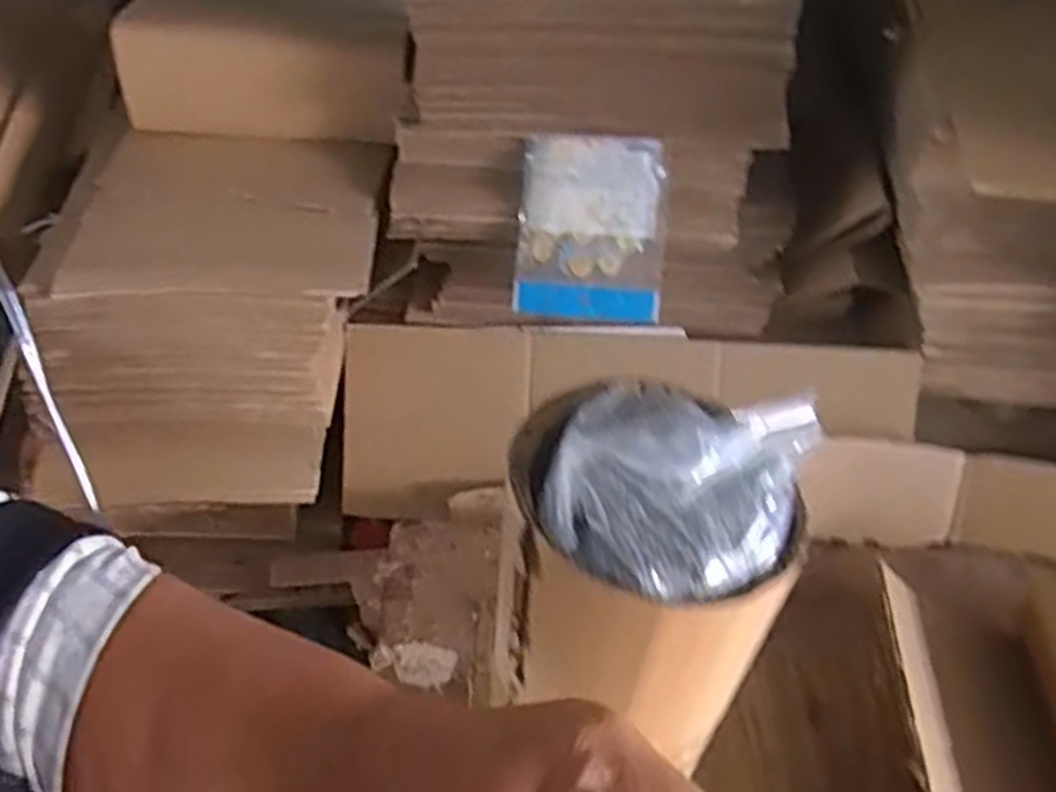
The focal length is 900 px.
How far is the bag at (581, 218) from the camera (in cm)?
87.7
